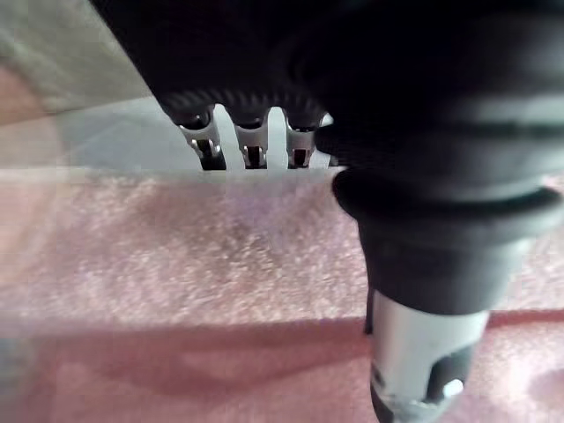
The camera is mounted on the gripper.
Please tell me the depth of the surface at column 361, row 226 as seen from the camera. Tell me briefly.
=> Around 6.9 cm.
Please tell me the depth of the surface at column 390, row 263 as seen from the camera. Tell me briefly.
=> Around 6.8 cm.
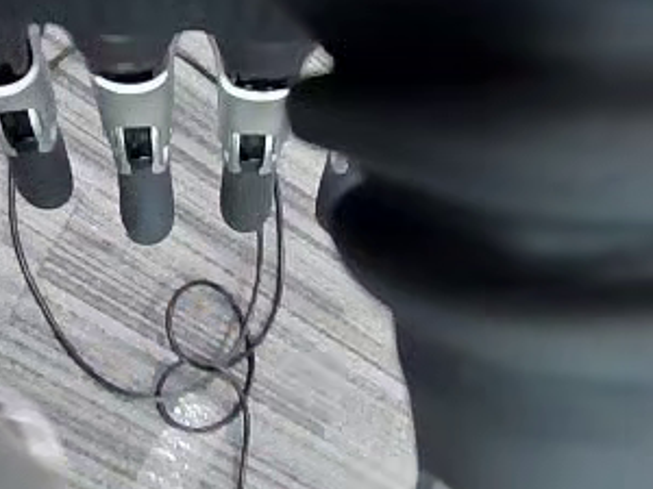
Please tell me the depth of the surface at column 305, row 355 as seen from the camera. Tell me briefly.
=> Around 69.8 cm.
Please tell me the depth of the surface at column 571, row 285 as seen from the camera. Tell me briefly.
=> Around 6.9 cm.
